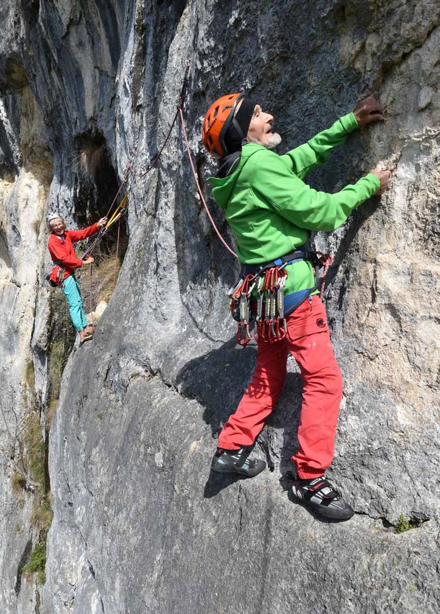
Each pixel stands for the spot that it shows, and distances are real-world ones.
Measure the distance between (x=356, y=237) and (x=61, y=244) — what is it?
228 inches

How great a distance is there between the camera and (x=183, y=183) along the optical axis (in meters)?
4.95

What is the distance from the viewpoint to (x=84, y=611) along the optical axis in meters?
5.24

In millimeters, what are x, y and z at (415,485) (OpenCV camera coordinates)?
(1001, 913, 2414)

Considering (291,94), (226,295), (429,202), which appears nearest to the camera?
(429,202)

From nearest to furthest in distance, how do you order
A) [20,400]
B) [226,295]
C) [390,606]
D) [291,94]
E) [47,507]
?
[390,606] < [291,94] < [226,295] < [47,507] < [20,400]

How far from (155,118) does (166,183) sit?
133 centimetres

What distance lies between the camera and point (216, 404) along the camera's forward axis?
3.77 meters

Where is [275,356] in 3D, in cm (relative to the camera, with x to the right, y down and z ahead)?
(36, 32, 303)

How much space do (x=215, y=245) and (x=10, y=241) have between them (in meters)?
8.73

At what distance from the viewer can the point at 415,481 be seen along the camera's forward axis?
242 cm

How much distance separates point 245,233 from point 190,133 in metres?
2.27

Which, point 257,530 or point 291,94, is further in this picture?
point 291,94

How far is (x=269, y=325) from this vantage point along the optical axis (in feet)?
9.09

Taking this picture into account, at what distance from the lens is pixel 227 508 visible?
314 centimetres

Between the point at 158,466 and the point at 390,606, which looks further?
the point at 158,466

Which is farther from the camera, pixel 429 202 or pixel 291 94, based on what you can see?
pixel 291 94

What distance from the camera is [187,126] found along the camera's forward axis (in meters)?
4.72

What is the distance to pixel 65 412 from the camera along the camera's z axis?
21.9 ft

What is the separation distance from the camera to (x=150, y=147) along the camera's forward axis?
6227mm

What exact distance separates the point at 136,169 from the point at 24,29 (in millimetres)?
5032

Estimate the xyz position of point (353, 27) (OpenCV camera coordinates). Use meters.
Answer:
(0.83, -1.73, 2.91)

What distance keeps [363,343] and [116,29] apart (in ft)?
23.8
